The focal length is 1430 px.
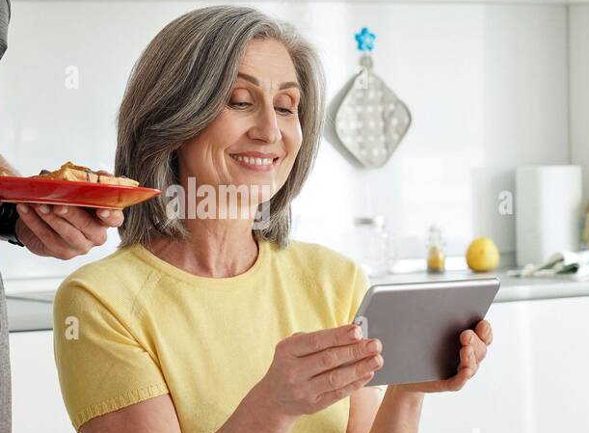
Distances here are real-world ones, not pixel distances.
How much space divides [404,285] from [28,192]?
45 cm

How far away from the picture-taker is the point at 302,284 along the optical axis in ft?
5.65

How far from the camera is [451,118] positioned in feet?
12.5

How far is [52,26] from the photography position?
327 cm

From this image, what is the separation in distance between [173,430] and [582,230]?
2473 millimetres

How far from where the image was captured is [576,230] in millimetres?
3791

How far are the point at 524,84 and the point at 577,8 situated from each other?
25 cm

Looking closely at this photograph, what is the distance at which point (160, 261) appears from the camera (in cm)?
164

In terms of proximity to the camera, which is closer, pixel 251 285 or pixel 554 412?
pixel 251 285

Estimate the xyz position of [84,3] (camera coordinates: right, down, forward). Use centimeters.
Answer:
(-49, -50, 331)

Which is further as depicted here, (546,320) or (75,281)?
(546,320)

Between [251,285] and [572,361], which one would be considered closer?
[251,285]

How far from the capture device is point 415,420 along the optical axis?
1527 mm

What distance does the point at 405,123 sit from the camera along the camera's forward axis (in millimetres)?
3728

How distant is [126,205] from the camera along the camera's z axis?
1562 mm

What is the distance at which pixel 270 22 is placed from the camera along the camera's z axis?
5.60 ft

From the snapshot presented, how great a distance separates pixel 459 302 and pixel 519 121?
2649 mm

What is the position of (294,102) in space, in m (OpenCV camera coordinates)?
(0.00, -0.14, 1.74)

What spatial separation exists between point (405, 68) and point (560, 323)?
0.85 m

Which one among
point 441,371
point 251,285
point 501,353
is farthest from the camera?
point 501,353

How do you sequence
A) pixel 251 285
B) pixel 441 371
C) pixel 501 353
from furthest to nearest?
pixel 501 353 > pixel 251 285 > pixel 441 371

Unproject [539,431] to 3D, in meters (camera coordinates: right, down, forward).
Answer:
(0.55, 0.49, 3.25)

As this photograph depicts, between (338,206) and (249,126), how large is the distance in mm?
1971
